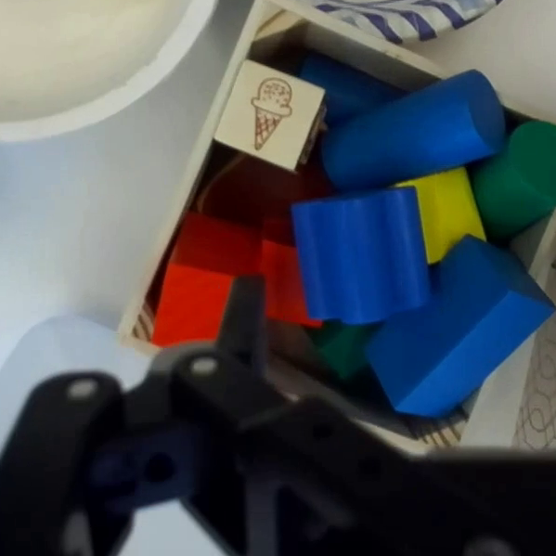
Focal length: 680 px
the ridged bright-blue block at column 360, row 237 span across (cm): 4.4
